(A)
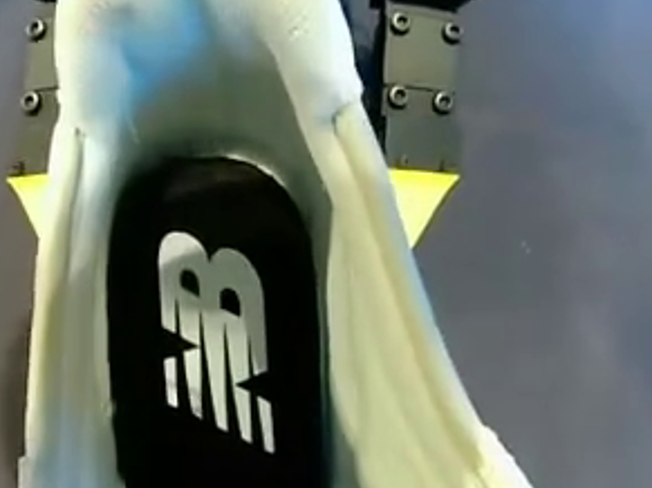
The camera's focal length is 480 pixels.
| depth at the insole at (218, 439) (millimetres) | 116 |
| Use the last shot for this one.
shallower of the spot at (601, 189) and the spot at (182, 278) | spot at (182, 278) |
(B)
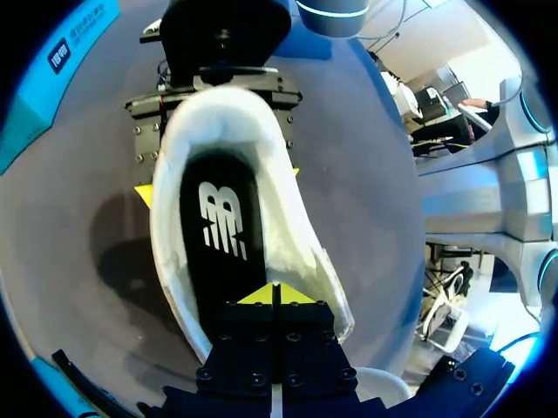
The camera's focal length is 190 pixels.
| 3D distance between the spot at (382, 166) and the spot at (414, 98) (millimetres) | 2276 |
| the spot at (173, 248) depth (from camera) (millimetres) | 86 |
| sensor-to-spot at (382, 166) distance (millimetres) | 248 |
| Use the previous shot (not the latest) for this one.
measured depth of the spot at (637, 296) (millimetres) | 178 |
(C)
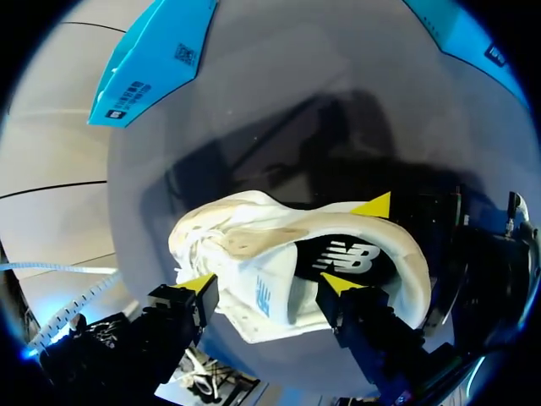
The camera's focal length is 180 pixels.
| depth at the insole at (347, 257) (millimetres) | 142 |
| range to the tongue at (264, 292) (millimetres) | 99 |
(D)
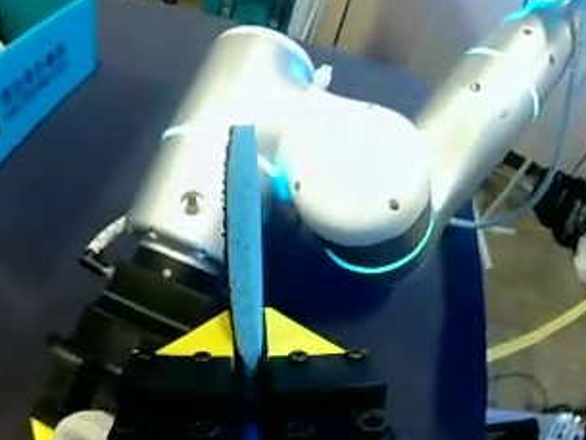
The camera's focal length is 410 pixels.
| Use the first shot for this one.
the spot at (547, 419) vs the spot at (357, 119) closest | spot at (357, 119) |
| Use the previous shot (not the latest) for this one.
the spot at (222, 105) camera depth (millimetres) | 222 |
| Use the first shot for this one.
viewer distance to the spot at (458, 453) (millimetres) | 82 |
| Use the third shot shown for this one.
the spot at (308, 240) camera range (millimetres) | 157 |
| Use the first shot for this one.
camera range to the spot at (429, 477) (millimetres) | 88 |
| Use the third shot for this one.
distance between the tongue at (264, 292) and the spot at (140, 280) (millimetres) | 559 |
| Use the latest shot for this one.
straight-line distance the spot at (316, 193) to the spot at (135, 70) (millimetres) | 488 |
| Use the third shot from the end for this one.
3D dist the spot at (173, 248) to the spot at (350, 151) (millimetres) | 232 |
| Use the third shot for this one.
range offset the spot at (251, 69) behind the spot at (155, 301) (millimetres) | 134 |
